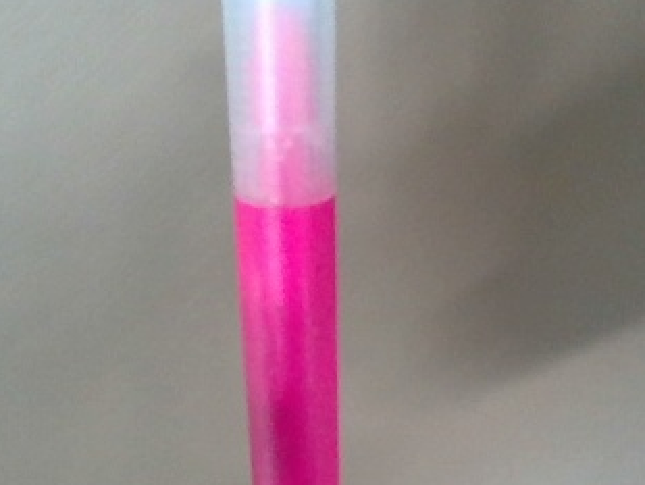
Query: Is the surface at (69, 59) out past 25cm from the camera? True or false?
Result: false
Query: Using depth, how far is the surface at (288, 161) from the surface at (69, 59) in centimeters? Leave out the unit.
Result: 10.7
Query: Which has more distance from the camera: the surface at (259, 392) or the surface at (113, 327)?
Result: surface at (113, 327)
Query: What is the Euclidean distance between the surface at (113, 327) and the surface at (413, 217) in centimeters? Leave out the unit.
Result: 9.2
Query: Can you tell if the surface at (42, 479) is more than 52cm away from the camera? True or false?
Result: false
